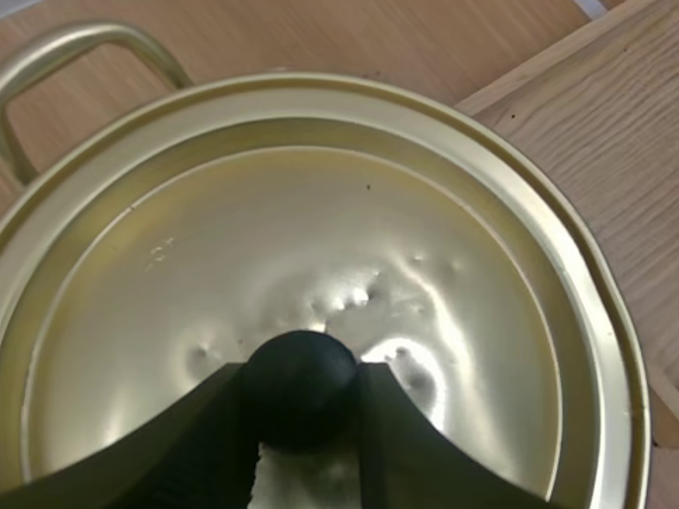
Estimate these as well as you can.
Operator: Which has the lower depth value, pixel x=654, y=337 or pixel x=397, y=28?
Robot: pixel x=654, y=337
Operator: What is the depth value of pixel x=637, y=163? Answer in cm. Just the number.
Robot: 24.1
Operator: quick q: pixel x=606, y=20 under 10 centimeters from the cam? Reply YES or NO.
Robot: NO
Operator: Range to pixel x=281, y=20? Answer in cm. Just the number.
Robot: 25.2
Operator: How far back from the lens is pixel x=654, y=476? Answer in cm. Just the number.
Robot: 21.1
